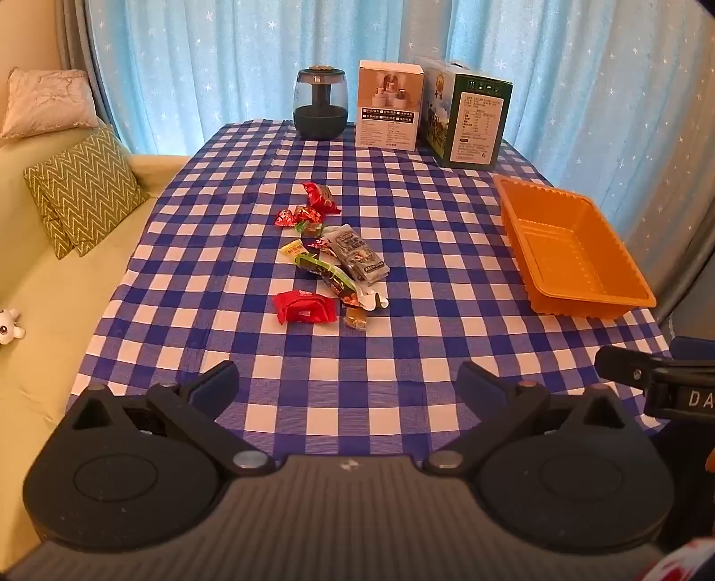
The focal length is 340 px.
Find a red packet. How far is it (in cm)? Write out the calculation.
Pixel: (294, 305)
Opposite edges: (275, 308), (334, 305)
Apparent size = sqrt((334 - 275)^2 + (308 - 305)^2) = 59 px
Physical size: about 6.4 cm
Distance from the camera = focal length * physical size / apparent size = 340 * 6.4 / 59 = 36.9 cm
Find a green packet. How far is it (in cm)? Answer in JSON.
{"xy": [336, 279], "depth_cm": 37.5}
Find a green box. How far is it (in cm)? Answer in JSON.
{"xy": [465, 105], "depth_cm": 54.4}
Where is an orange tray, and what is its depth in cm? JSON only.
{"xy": [577, 269], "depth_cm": 44.7}
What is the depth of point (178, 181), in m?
0.568
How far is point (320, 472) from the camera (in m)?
0.056
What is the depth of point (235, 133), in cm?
75.2
